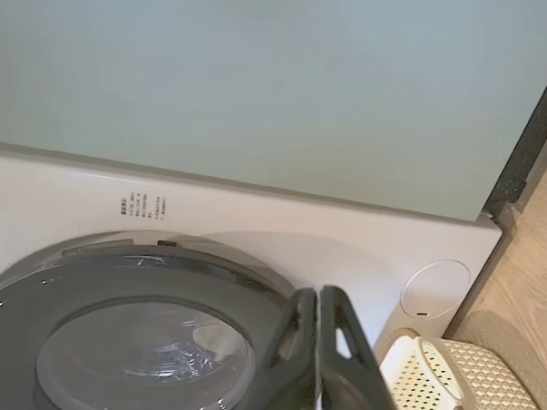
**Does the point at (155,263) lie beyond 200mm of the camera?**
yes

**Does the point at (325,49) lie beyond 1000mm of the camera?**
no

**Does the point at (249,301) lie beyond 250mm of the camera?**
yes

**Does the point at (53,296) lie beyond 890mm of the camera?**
no

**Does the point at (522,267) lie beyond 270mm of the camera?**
yes

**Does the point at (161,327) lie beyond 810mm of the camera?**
no

